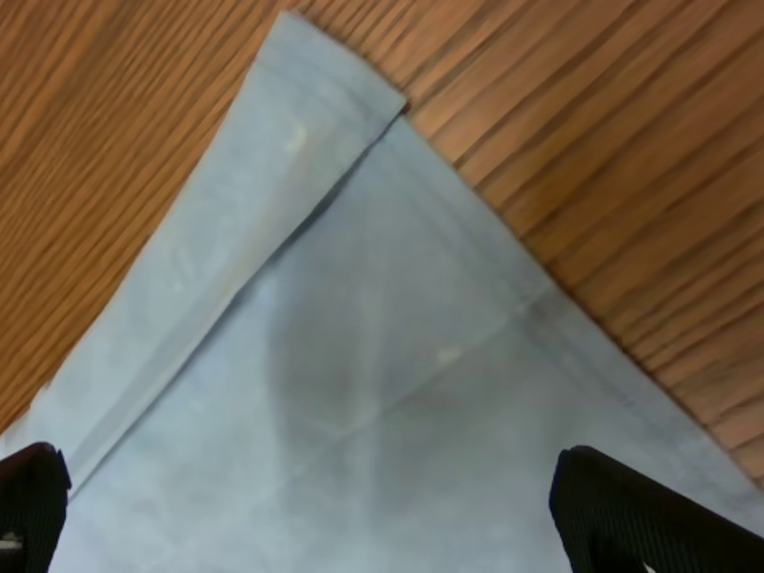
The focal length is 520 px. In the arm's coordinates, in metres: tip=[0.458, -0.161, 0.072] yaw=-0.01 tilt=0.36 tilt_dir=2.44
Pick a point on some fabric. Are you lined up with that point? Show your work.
Fabric: at (333, 380)
Where the gripper would land: (377, 345)
Gap right in the image: about -0.014 m
Gap up in the image: about -0.014 m
Image right, in the arm's axes = (cos(yaw), sin(yaw)) = (cos(-0.01), sin(-0.01)) = (1.000, -0.010)
Image up, in the arm's axes = (-sin(yaw), cos(yaw)) = (0.010, 1.000)
Move = gap right * image right + gap up * image up = -0.014 * (1.000, -0.010) + (-0.014) * (0.010, 1.000) = (-0.014, -0.014) m
Goal = tip + move = (0.458, -0.161) + (-0.014, -0.014) = (0.444, -0.175) m
Distance to move = sqrt((-0.014)^2 + (-0.014)^2) = 0.01980 m
Lined up (within 0.02 m)? 0.01980 < 0.02, so yes
